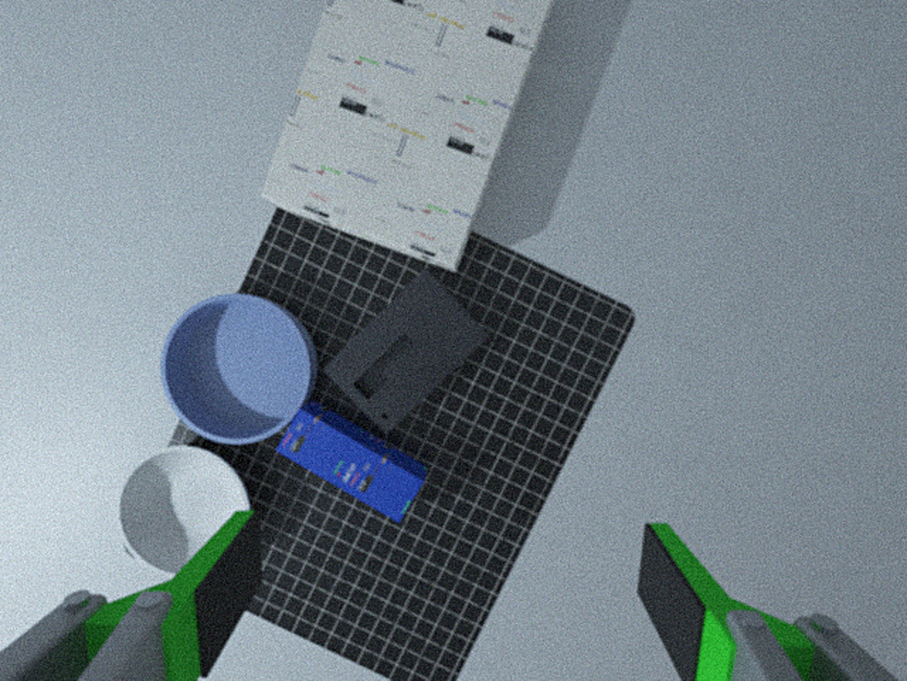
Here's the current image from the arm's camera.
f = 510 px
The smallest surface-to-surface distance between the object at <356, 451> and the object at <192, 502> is 4 centimetres.
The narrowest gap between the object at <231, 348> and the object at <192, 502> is 1 centimetre.
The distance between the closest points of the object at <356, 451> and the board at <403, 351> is 1 centimetre.
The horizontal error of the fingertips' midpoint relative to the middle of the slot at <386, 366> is 6 centimetres.
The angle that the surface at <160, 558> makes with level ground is 64°.
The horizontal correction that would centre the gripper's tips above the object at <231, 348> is 17 centimetres.
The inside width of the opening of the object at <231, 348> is 10 centimetres.
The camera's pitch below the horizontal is 87°.
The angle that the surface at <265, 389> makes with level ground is 0°.
